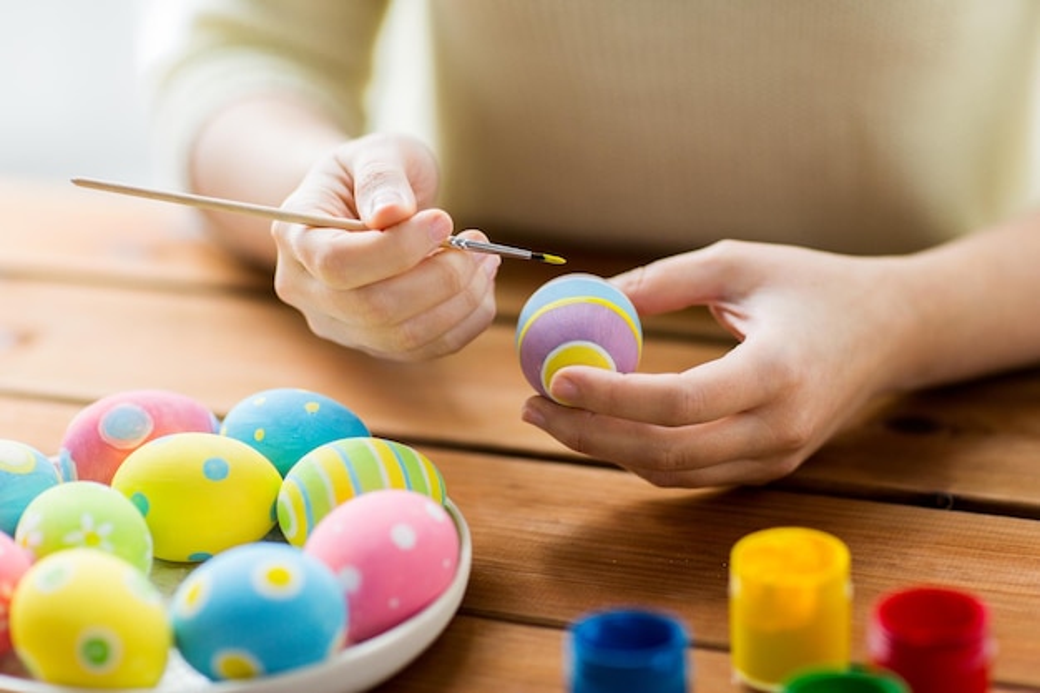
Input: Test: the easter egg at pixel x=258, y=612 width greater than 6 centimeters? Write 1 for yes and 0 for no.
Output: 0
Input: Which object, the paintbrush at pixel x=298, y=218 or the striped easter egg at pixel x=349, y=481, has the longer longest side?
Output: The paintbrush
Input: From the camera, how far is the pink easter egg at pixel x=127, y=429, in cm?
Output: 76.5 centimeters
